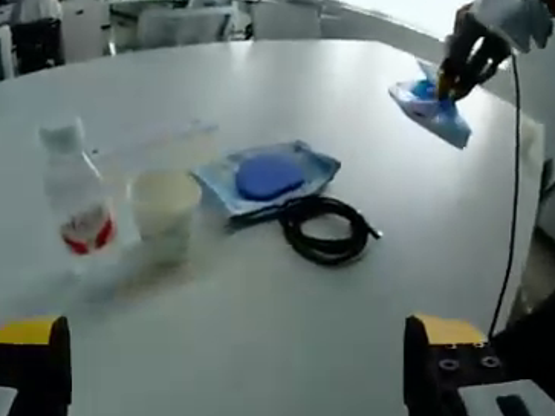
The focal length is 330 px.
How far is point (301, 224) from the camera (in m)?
0.39
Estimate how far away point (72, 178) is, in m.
0.22
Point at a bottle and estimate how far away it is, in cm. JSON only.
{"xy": [75, 188], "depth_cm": 22.4}
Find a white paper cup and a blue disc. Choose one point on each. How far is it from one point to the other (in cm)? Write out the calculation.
White paper cup: at (164, 196), depth ≈ 32.0 cm
Blue disc: at (265, 176), depth ≈ 44.1 cm
Gap in the image plane ≈ 10.7 cm
Depth gap = 44.1 - 32.0 = 12.1 cm
Total distance = sqrt(gap in the image plane^2 + depth gap^2) = sqrt(10.7^2 + 12.1^2) = 16.2 cm
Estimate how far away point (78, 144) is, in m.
0.21
